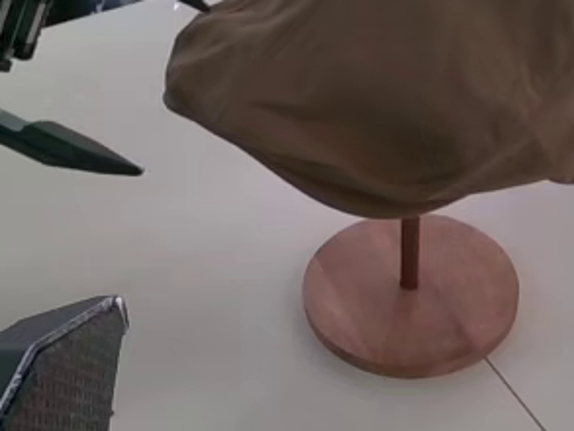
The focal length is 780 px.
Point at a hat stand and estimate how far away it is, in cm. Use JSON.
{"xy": [410, 296], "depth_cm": 52.1}
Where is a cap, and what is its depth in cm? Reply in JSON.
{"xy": [420, 32], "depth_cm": 33.2}
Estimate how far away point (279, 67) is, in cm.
35.0
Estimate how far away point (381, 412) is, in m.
0.464
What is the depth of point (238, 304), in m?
0.543
